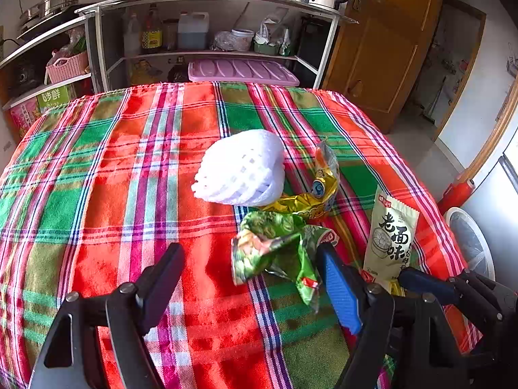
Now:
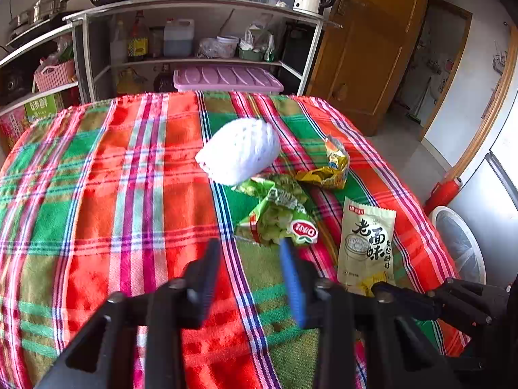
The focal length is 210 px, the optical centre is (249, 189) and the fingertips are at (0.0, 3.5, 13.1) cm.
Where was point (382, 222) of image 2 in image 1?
[406, 221]
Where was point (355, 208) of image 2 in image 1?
[384, 199]
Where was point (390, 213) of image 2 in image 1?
[413, 211]
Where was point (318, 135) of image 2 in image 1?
[336, 129]
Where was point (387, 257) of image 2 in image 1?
[405, 259]
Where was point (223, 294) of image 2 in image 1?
[237, 289]
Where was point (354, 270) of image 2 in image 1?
[375, 268]
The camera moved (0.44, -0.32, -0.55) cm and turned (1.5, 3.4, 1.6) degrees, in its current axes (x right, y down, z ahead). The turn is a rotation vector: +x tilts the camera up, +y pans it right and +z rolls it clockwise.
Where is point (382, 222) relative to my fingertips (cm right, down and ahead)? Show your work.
In image 1: (406, 221)
Lens distortion: too large to triangulate
Depth ≈ 16.3 cm
Right of the camera ≈ 12.3 cm
Down from the camera ≈ 3.1 cm
Offset = (right, down, depth) - fingertips = (12.3, 3.1, 16.3) - (0.0, 3.5, 13.1) = (12.3, -0.4, 3.2) cm
Would the fingertips close on that exact spot? no
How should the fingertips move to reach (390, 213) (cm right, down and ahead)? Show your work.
In image 1: (413, 211)
Lens distortion: too large to triangulate
Depth ≈ 16.8 cm
Right of the camera ≈ 13.7 cm
Down from the camera ≈ 2.3 cm
Offset = (right, down, depth) - fingertips = (13.7, 2.3, 16.8) - (0.0, 3.5, 13.1) = (13.7, -1.2, 3.7) cm
Would the fingertips close on that exact spot? no
